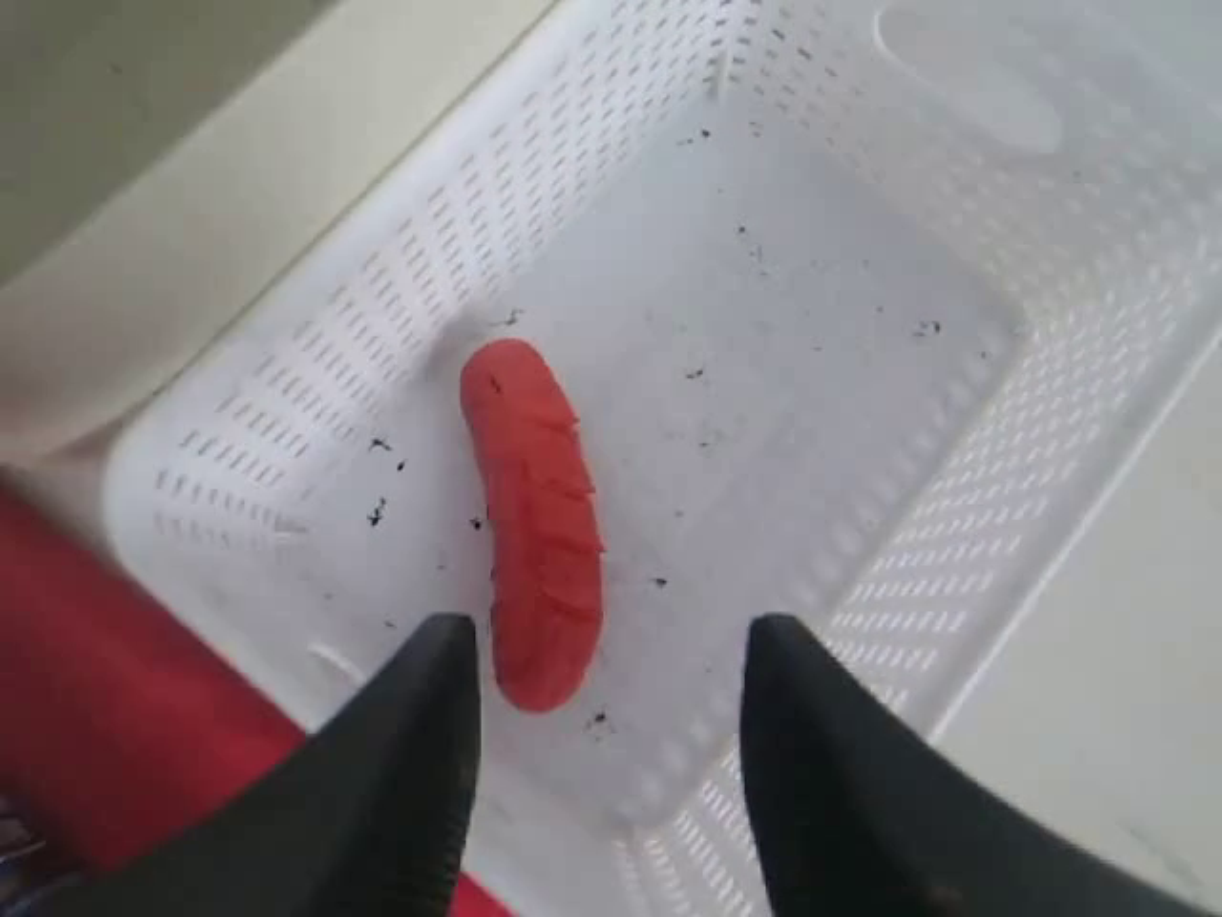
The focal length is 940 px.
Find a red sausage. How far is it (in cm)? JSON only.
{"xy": [537, 518], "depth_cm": 23.2}
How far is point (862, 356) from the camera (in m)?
0.274
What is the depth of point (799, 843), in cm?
9.4
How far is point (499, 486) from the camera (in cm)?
23.7
